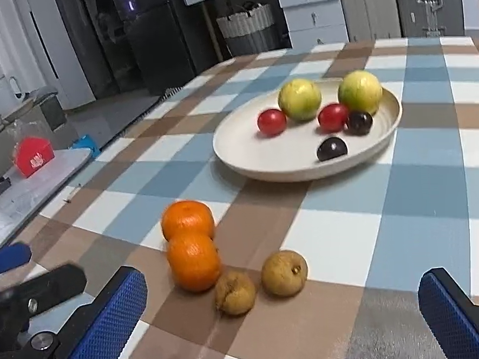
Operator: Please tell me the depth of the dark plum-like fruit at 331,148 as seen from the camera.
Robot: Approximately 28.4 cm.
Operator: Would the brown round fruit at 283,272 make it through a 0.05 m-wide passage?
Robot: Yes
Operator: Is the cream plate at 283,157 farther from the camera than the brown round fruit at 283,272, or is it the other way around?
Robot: The cream plate is further away.
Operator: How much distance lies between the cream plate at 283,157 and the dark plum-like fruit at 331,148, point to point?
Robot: The distance is about 6.0 cm.
